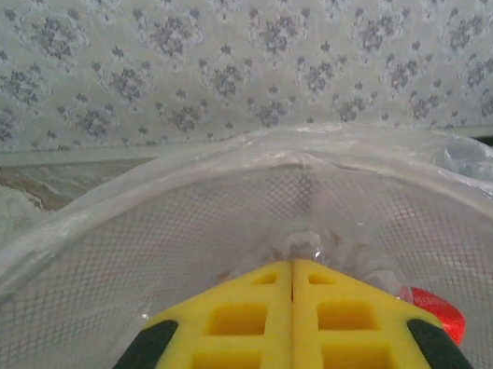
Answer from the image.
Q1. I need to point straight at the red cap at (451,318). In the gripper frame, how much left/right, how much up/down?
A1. right 6.6 centimetres, then down 5.4 centimetres

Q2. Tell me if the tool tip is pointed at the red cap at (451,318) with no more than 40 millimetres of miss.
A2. no

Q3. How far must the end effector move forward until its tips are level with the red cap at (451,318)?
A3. approx. 3.4 centimetres

